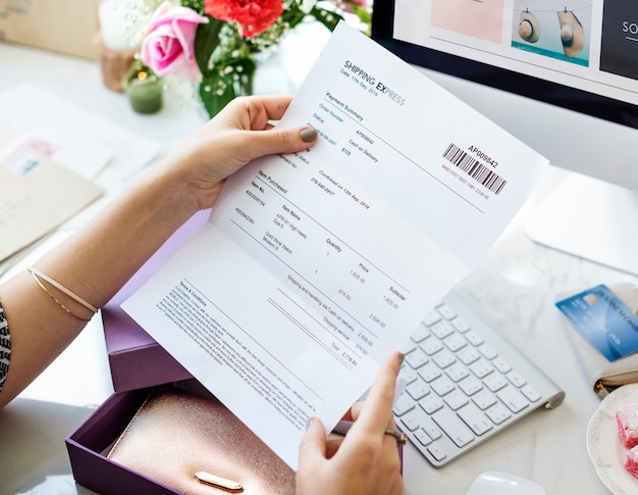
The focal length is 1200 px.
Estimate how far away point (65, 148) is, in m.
1.272
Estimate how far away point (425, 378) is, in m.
1.009
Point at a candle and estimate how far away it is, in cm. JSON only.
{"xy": [145, 92], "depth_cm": 132.3}
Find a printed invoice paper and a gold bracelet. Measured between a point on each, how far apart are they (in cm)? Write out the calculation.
Printed invoice paper: pixel (334, 241), depth ≈ 90.6 cm
Gold bracelet: pixel (63, 290), depth ≈ 98.1 cm
Difference across the image ≈ 22.5 cm
Depth difference = 98.1 - 90.6 = 7.5 cm
Total distance = sqrt(difference across the image^2 + depth difference^2) = sqrt(22.5^2 + 7.5^2) = 23.7 cm
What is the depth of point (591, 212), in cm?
118.0
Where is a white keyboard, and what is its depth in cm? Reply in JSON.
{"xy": [465, 383], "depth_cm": 100.5}
